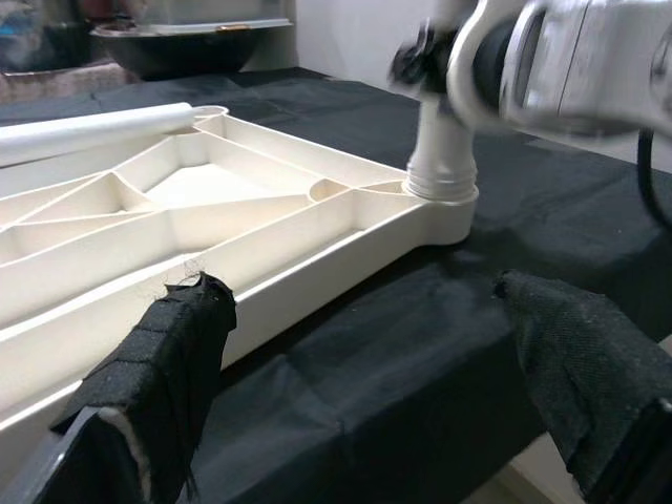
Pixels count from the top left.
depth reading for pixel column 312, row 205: 27.0 cm
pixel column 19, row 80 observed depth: 92.4 cm
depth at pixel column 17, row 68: 94.7 cm
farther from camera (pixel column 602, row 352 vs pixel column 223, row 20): pixel column 223, row 20
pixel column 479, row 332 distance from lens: 21.8 cm
